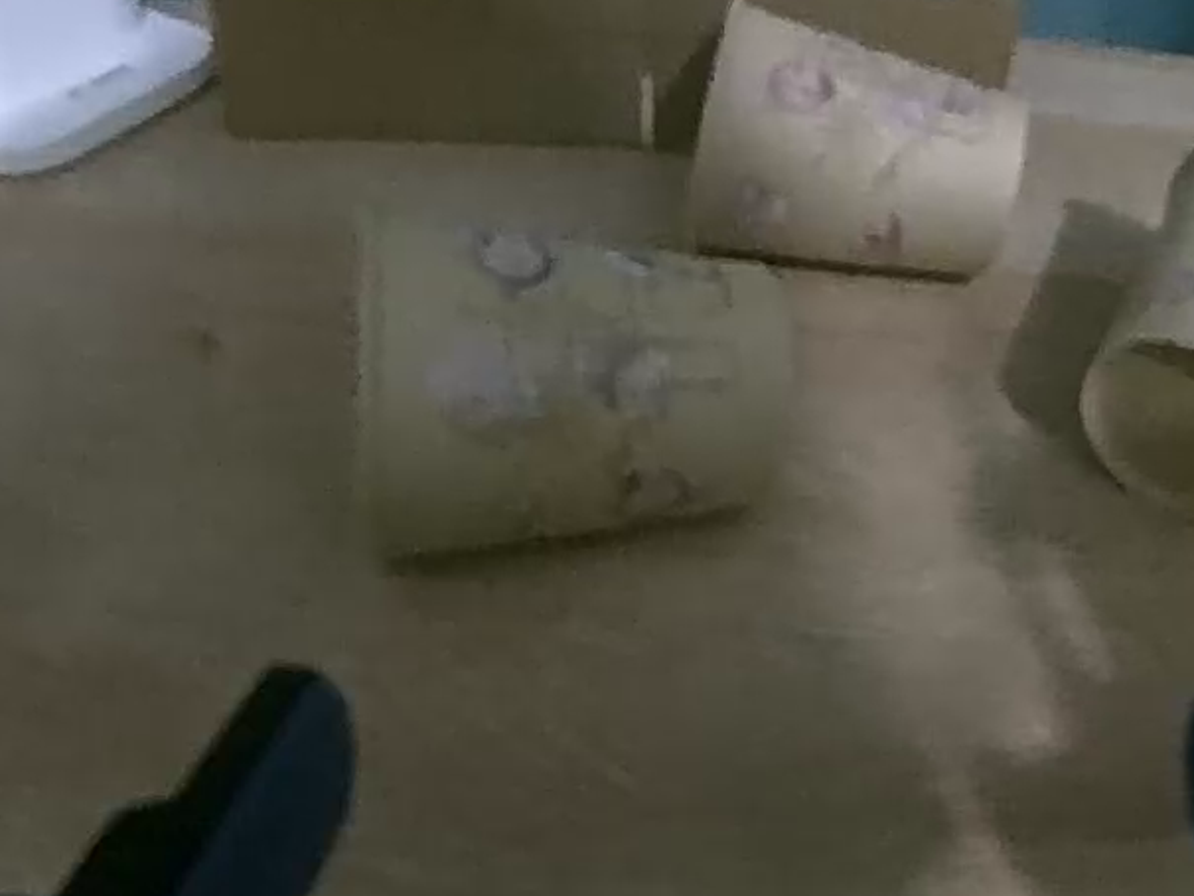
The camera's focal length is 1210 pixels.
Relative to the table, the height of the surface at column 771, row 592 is zero centimetres.
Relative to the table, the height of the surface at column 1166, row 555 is zero centimetres.
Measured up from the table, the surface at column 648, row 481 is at three centimetres.
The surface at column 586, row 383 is five centimetres above the table.
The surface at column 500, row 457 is four centimetres above the table.
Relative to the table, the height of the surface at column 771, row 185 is four centimetres.
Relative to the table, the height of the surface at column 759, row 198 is three centimetres.
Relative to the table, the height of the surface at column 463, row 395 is five centimetres.
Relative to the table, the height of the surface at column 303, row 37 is four centimetres.
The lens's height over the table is twenty centimetres.
